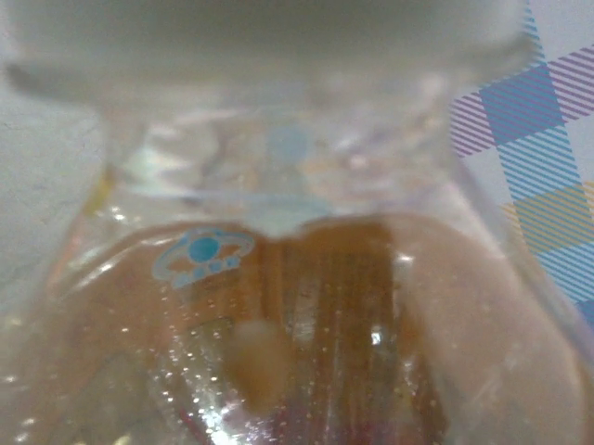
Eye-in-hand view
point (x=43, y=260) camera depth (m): 0.33
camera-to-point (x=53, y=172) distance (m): 0.36
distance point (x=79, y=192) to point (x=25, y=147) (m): 0.06
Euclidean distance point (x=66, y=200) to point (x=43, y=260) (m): 0.07
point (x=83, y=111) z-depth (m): 0.42
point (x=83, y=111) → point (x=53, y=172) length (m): 0.09
